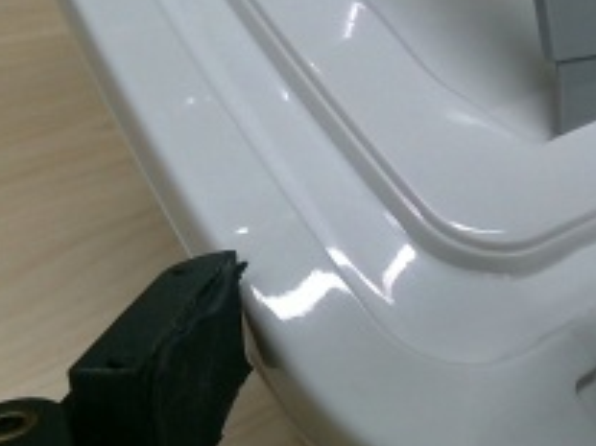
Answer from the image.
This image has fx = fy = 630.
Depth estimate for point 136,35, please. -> Approximately 15.7 cm.
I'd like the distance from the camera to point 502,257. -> Estimated at 12.2 cm.
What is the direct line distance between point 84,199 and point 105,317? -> ~6.0 cm
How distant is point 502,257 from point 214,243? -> About 5.6 cm, straight-line.
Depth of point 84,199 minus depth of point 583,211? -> 15.5 cm.
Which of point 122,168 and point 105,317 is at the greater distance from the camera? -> Point 122,168 is deeper.
